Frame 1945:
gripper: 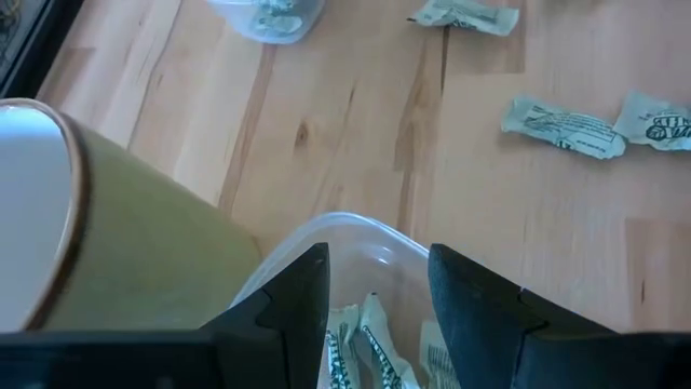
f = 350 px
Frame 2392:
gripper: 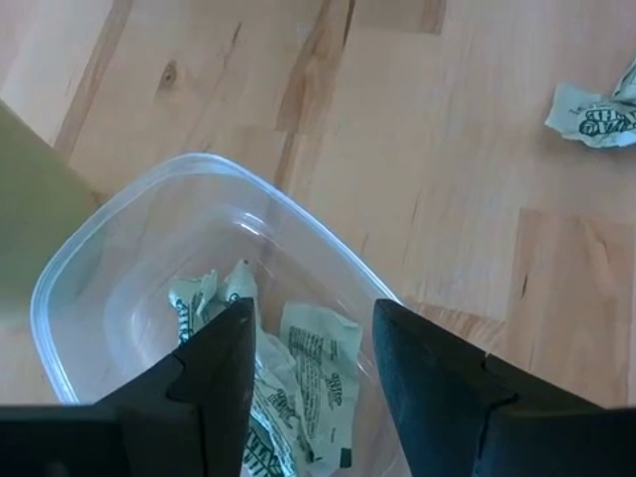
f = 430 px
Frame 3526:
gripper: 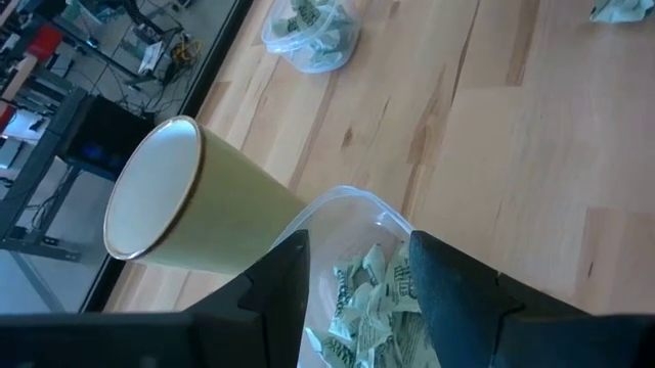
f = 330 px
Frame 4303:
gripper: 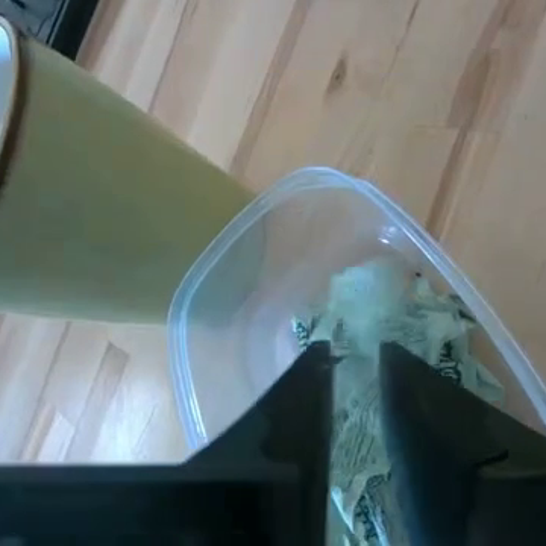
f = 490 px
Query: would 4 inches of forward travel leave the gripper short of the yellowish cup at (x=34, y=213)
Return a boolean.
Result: False
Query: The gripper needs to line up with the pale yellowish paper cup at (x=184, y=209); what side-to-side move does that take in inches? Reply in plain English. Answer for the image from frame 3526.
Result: Roughly 3.4 inches left for the pale yellowish paper cup at (x=184, y=209).
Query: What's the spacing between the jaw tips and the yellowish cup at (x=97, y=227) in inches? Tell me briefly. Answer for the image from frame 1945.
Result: About 3.2 inches straight-line.
